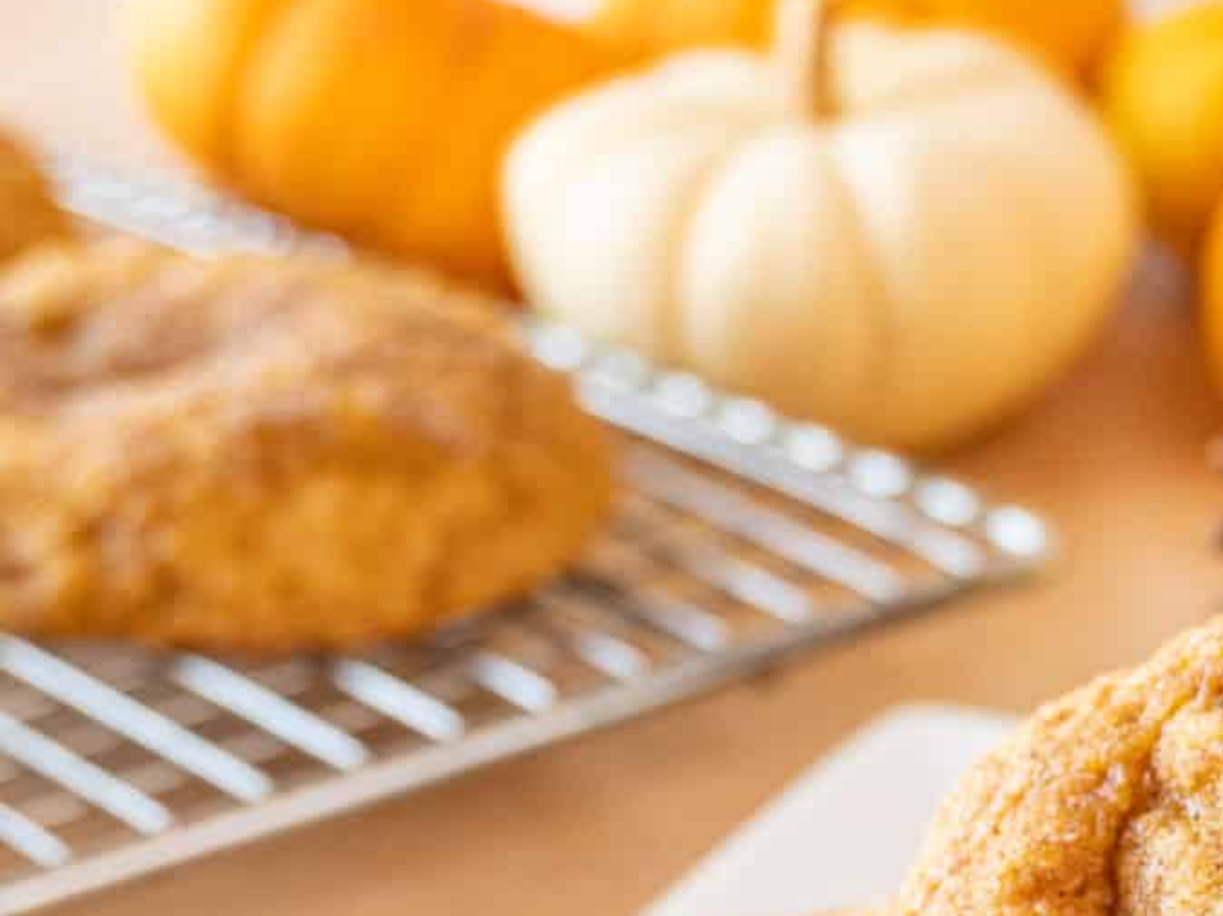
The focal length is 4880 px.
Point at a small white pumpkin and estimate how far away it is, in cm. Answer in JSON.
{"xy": [833, 218], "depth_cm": 60.2}
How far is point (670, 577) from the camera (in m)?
0.563
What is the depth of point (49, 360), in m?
0.557
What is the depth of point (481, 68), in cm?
65.5
